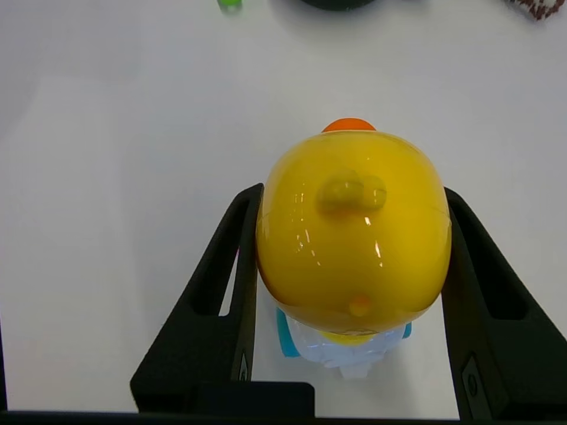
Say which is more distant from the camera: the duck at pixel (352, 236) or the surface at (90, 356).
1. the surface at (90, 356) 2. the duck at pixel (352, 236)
1
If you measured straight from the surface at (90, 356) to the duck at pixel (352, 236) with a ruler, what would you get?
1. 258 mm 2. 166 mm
2
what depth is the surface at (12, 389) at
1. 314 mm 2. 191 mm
2
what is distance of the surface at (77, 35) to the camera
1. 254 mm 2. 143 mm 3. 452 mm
1
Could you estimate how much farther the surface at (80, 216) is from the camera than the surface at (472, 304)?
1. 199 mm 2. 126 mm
2
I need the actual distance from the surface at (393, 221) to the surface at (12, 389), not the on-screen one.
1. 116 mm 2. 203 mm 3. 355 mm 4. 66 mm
2
